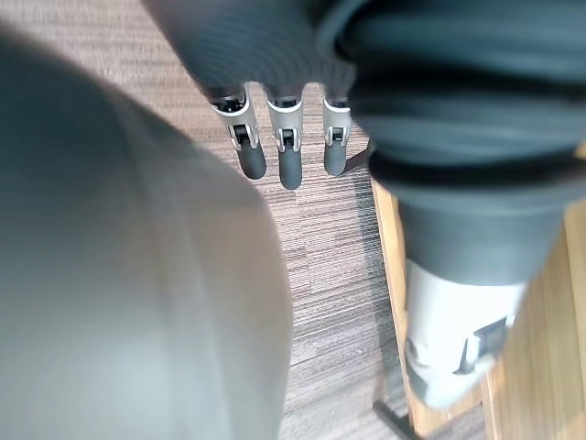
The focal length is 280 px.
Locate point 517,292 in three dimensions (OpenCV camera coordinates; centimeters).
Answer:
(5.0, 1.5, 6.3)

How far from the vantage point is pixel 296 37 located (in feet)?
0.195

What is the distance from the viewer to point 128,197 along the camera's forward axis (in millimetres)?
93

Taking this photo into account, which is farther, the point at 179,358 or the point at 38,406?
the point at 179,358

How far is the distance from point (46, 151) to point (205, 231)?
0.181 feet

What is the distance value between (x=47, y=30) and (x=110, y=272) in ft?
1.833

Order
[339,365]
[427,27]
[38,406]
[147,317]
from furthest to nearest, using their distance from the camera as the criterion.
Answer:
[339,365] → [147,317] → [38,406] → [427,27]

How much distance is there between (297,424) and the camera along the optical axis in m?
0.534

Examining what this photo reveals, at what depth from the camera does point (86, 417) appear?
70 mm

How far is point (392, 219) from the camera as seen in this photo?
1.684ft

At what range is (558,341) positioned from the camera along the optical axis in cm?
35.1

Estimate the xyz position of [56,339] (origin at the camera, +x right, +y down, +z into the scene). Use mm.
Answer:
(-61, 28, 68)

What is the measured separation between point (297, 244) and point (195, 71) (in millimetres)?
473

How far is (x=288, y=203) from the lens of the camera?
544 mm

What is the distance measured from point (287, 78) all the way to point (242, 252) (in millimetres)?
80

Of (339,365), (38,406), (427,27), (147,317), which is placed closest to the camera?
(427,27)

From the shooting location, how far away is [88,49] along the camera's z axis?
16.89 inches

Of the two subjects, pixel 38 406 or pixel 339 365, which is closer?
pixel 38 406

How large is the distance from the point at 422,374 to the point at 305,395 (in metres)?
0.532

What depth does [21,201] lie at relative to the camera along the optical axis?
0.235 feet

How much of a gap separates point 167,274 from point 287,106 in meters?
0.081

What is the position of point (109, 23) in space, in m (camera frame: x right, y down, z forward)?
(-0.308, -0.330, 0.441)

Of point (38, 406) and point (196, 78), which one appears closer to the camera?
point (38, 406)
